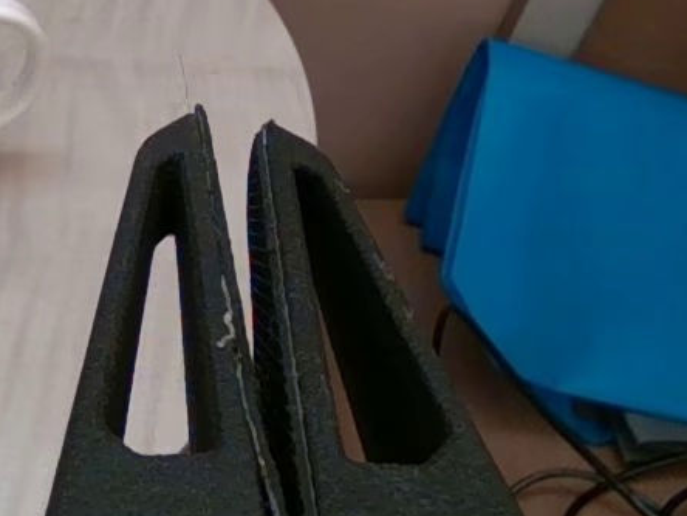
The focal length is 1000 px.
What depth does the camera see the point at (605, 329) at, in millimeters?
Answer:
739 mm
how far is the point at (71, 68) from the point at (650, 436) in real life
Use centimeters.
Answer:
47.3 cm
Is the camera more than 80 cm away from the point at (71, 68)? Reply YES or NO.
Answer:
NO
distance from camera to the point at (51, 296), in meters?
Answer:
0.366 m
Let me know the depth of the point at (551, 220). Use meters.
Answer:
0.741 m
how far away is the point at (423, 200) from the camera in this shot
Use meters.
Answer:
0.881 m
